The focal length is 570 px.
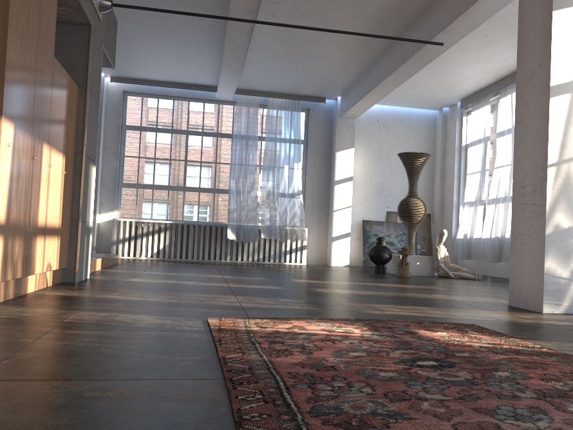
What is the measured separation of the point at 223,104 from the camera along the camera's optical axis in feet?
44.1

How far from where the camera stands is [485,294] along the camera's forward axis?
6715 millimetres

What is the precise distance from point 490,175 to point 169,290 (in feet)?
28.2

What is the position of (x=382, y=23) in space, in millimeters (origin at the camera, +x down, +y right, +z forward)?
(-2969, 1483, 8818)

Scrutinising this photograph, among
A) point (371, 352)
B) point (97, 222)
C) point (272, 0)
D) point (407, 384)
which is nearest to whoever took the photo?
point (407, 384)

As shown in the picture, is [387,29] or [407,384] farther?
[387,29]

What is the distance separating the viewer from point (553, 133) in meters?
4.95

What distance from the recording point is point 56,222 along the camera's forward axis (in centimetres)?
551

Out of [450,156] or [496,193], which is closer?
[496,193]

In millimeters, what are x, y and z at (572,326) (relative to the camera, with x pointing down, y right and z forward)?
(814, 2086, 4038)

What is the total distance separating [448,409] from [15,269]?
141 inches

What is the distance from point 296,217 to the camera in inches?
509

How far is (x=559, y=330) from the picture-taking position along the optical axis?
381 cm

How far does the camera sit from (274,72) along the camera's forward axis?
38.6ft

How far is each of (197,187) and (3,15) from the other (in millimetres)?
9372

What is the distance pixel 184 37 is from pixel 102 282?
533cm

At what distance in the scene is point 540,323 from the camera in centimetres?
415

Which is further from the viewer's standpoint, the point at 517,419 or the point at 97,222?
the point at 97,222

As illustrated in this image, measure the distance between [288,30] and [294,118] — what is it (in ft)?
13.5

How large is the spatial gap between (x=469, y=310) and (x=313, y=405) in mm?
3399

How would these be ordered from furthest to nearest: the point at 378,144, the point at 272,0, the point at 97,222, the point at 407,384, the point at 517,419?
the point at 378,144 → the point at 97,222 → the point at 272,0 → the point at 407,384 → the point at 517,419

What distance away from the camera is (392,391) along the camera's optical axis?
200cm

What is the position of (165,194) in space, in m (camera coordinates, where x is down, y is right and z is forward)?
(-0.47, -2.75, 13.15)
